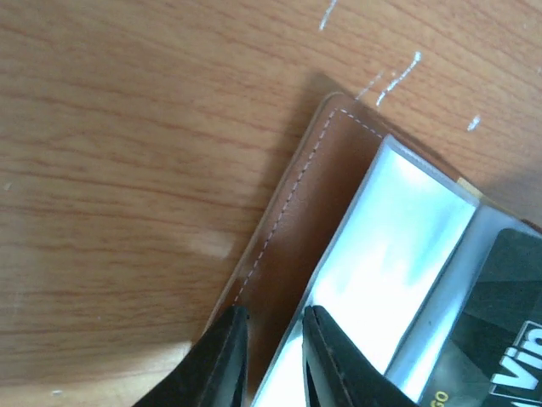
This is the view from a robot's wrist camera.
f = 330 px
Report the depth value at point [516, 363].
About 11.5 cm.
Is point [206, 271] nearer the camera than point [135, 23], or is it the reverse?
Point [135, 23] is closest.
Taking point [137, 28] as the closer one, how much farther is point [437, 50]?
Looks like 3.1 cm.
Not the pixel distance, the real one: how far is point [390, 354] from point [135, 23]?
13.0 cm or so.
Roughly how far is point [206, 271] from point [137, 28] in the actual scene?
Roughly 6.0 cm.
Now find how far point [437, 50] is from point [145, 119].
I'd say 8.8 cm.
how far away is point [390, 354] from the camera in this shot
Roughly 12.2 cm.
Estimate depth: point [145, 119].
Depth: 7.5 cm.
